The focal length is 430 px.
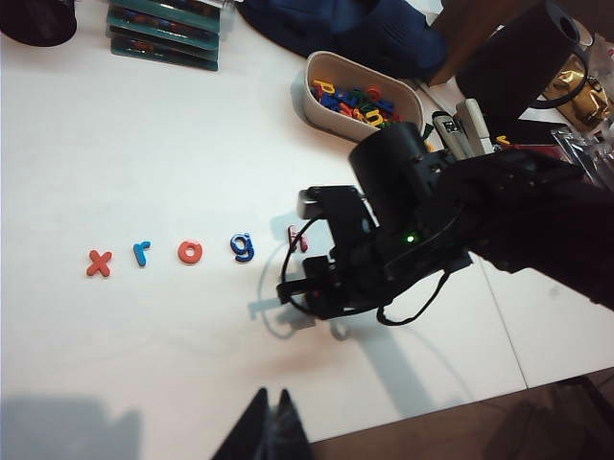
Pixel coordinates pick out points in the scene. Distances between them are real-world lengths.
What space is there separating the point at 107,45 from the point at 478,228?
49.8cm

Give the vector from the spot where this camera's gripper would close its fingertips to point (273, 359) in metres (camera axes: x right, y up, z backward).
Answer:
(-0.033, -0.093, -0.349)

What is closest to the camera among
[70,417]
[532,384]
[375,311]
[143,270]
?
[70,417]

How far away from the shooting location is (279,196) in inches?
21.09

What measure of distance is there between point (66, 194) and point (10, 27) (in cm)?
21.5

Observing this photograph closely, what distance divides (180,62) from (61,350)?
37.5cm

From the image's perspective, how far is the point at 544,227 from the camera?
23.1 cm

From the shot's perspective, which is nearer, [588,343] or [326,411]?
[326,411]

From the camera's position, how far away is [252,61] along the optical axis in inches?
24.43

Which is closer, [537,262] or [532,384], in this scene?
[537,262]

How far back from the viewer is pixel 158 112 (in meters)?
0.519

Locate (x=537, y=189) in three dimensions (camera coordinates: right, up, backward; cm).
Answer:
(11.9, 2.3, -23.5)

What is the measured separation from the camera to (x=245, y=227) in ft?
1.633

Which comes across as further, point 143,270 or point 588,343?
point 588,343

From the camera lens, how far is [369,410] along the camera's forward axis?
459 millimetres

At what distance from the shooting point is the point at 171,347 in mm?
410

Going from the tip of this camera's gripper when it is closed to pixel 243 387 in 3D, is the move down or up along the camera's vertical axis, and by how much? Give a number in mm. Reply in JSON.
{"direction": "down", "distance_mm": 113}

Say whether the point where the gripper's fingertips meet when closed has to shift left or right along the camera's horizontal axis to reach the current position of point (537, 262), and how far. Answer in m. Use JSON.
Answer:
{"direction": "right", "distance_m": 0.130}

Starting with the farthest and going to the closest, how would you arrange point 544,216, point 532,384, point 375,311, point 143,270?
point 532,384
point 375,311
point 143,270
point 544,216

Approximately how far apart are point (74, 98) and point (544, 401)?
5.368 feet

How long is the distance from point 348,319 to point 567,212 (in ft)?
1.015

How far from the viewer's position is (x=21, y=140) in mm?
439

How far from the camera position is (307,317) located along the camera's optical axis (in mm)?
479

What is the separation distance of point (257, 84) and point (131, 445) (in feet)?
1.497

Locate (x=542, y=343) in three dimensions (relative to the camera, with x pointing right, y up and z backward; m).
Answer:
(0.312, -0.155, -0.602)

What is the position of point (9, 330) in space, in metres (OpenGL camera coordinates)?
(-0.256, -0.083, -0.365)

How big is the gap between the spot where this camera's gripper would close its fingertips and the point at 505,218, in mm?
194
